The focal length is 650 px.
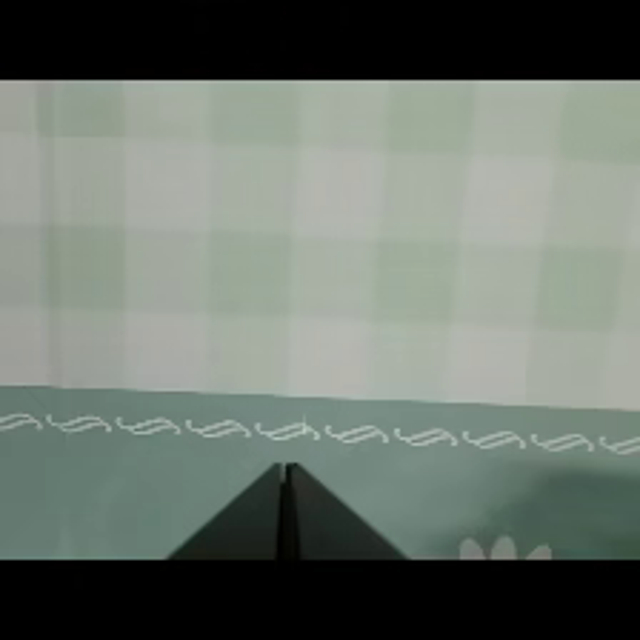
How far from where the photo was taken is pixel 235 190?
12.28 inches

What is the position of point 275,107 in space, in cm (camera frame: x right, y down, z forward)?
(-0.1, -11.7, 30.7)

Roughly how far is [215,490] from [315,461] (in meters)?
0.056

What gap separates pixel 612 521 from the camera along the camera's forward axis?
0.360 metres

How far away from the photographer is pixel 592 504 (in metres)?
0.358

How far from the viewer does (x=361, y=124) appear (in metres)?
0.307

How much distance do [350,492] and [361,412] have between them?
0.046 m

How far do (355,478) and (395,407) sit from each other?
45mm

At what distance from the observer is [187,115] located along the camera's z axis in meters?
0.305

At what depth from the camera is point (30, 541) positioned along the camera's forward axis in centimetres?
35.7

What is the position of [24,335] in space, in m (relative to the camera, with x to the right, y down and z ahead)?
(-0.126, -0.010, 0.325)

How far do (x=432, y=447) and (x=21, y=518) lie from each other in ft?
0.736

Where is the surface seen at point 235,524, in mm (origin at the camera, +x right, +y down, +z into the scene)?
(-10, 38, 148)

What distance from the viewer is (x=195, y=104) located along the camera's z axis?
305mm

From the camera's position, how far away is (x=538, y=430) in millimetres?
348

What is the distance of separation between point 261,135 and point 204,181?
0.034 m

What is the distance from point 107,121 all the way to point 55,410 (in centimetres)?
14.6

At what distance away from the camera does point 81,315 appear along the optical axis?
32.4cm
